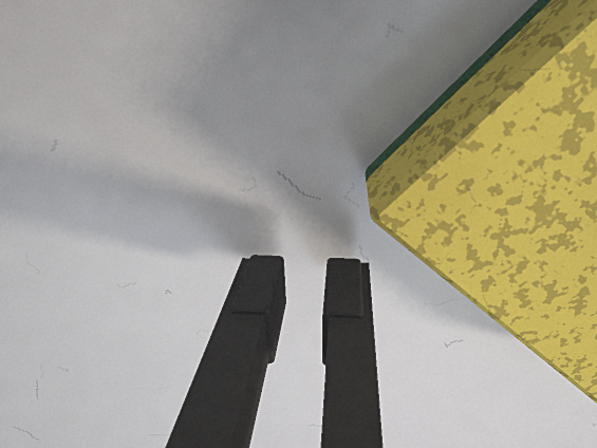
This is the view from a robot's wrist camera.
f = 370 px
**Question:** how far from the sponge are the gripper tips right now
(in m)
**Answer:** 0.073 meters

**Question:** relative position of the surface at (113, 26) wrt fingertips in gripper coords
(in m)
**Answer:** 0.048 meters to the left; 0.070 meters up; 0.014 meters forward

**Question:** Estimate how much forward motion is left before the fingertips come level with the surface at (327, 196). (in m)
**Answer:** 0.014 meters

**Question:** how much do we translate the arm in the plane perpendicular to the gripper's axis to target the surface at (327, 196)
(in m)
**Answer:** 0.006 meters to the right; 0.022 meters up

